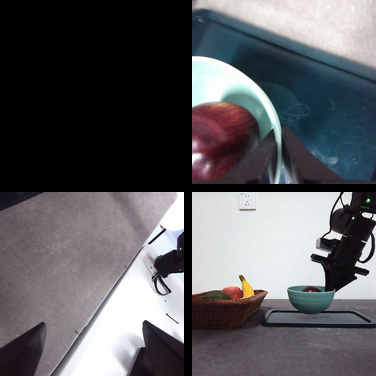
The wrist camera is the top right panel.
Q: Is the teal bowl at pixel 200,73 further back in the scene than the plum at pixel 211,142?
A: Yes
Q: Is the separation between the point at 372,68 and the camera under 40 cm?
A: Yes
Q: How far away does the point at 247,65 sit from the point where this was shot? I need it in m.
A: 0.190 m
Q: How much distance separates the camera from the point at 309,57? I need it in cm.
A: 17.8 cm
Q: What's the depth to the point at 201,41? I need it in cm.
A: 20.1 cm
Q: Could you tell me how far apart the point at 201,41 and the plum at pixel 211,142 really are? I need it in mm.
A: 141 mm
